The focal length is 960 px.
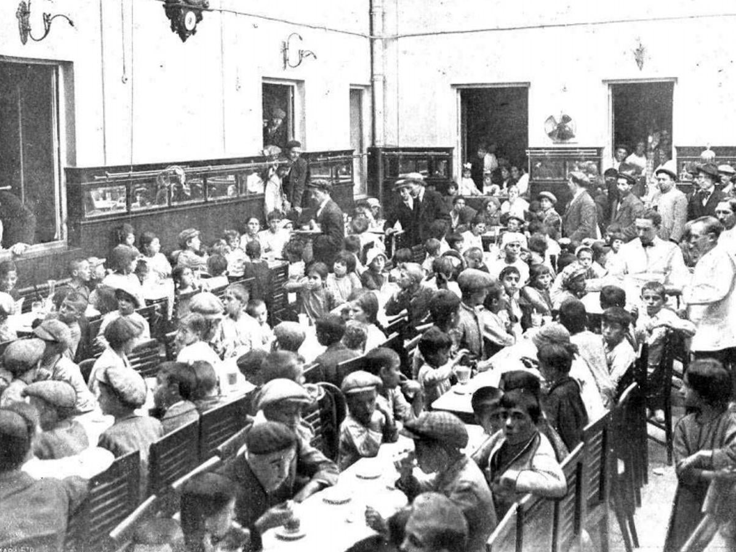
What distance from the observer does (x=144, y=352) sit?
6.29 m

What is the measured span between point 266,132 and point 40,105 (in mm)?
4539

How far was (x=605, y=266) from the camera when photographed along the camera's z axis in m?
9.02

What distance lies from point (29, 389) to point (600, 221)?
9.69 m

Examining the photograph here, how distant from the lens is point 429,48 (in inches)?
666

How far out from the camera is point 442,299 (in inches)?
259

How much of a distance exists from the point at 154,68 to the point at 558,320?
6.71 meters

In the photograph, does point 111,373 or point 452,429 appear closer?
point 452,429

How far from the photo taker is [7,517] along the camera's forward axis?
3.47 meters

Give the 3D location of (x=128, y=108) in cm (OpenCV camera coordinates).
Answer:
(-280, -197, 1124)

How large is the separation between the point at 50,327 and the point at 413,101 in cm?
1228

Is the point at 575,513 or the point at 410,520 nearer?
the point at 410,520

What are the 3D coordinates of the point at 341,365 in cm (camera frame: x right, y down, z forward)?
(-15, 52, 561)

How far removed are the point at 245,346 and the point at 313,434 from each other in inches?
71.8

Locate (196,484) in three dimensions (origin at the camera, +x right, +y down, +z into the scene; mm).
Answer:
(-670, 814, 3746)

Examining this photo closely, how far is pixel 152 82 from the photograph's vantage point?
11.6 metres

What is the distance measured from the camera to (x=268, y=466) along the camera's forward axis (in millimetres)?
4137

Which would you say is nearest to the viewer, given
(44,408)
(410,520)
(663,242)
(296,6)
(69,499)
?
(410,520)

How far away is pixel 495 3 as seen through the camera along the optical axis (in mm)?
16344

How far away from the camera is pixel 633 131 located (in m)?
18.0

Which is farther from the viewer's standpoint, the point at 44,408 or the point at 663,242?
the point at 663,242

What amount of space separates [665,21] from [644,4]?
1.46ft

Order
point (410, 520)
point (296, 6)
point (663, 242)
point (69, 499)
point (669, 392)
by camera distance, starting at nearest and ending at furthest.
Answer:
1. point (410, 520)
2. point (69, 499)
3. point (669, 392)
4. point (663, 242)
5. point (296, 6)
